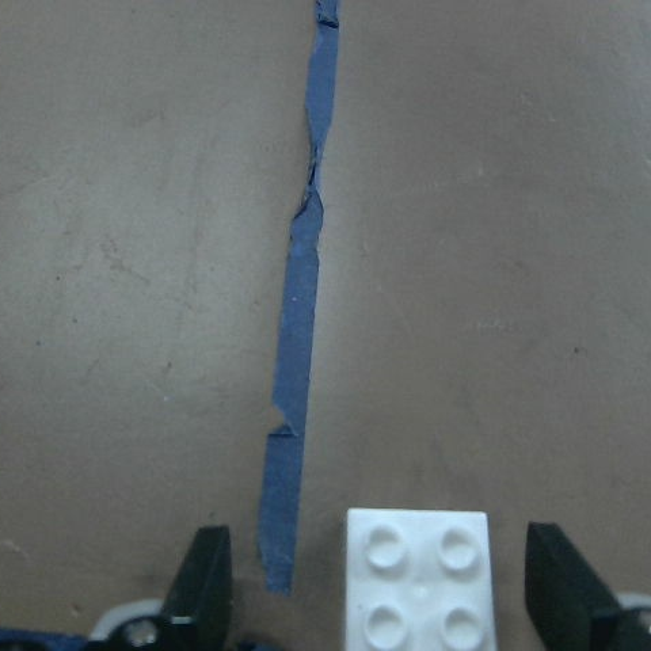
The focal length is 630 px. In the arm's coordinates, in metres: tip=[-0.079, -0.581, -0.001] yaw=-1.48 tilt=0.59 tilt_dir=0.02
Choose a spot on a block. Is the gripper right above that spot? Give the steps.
Block: pixel (418, 589)
Going straight down, the gripper lands at: (376, 552)
Gap right in the picture ≈ 0.007 m
Gap up in the picture ≈ -0.011 m
Picture right, in the arm's axes = (cos(yaw), sin(yaw)) = (cos(-1.48), sin(-1.48)) = (0.091, -0.996)
Picture up, in the arm's axes = (-sin(yaw), cos(yaw)) = (0.996, 0.091)
Move = gap right * picture right + gap up * picture up = 0.007 * (0.091, -0.996) + (-0.011) * (0.996, 0.091) = (-0.010, -0.008) m
Goal = tip + move = (-0.079, -0.581) + (-0.010, -0.008) = (-0.089, -0.589) m
Distance to move = sqrt((-0.010)^2 + (-0.008)^2) = 0.013 m
Lined up (within 0.02 m)? 0.013 < 0.02, so yes
